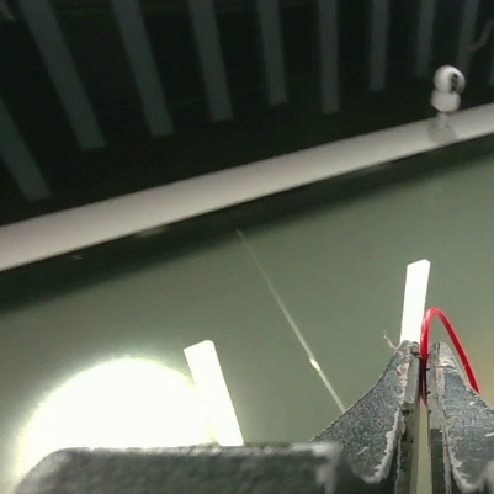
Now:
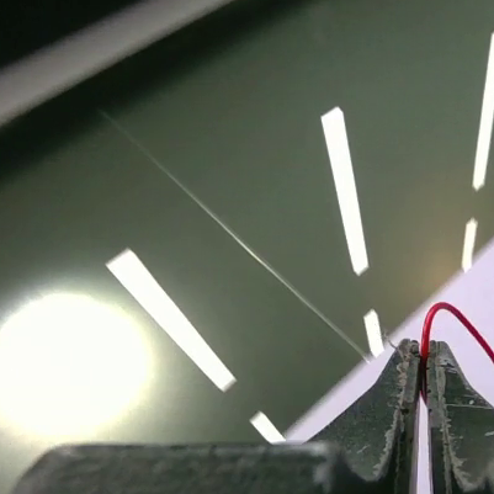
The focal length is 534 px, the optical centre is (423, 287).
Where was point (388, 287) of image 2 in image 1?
hidden
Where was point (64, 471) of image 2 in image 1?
on the gripper
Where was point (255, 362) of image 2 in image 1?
hidden
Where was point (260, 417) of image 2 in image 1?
out of view
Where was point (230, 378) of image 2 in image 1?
hidden
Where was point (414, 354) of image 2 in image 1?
on the gripper
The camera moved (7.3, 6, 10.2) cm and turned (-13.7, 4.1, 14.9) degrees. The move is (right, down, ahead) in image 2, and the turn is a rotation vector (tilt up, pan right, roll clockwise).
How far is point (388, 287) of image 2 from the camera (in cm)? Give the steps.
Same point in image 1: hidden, so can't triangulate
Depth ≈ 90.2 cm
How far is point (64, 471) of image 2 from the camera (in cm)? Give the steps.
Same point in image 1: it moves with the camera, so can't triangulate
Depth ≈ 3.3 cm
